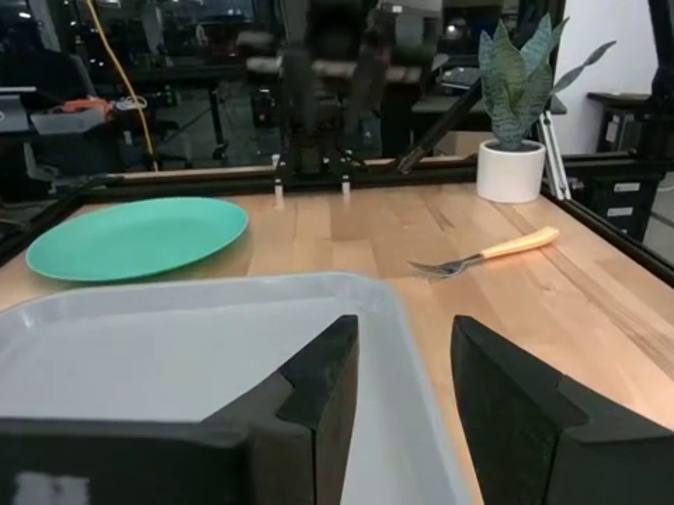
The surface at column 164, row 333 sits 0.41 metres from the camera.
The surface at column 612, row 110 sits 3.08 metres from the camera.
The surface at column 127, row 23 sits 3.19 metres from the camera.
